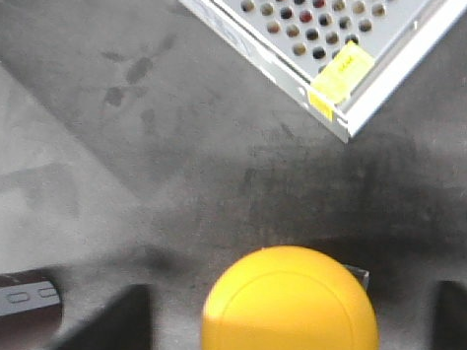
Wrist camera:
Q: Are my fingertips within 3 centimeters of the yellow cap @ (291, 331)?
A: yes
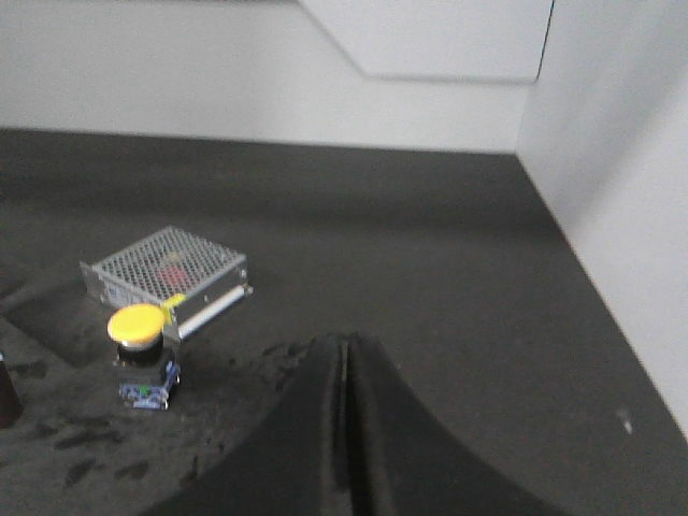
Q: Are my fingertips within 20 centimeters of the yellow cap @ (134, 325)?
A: no
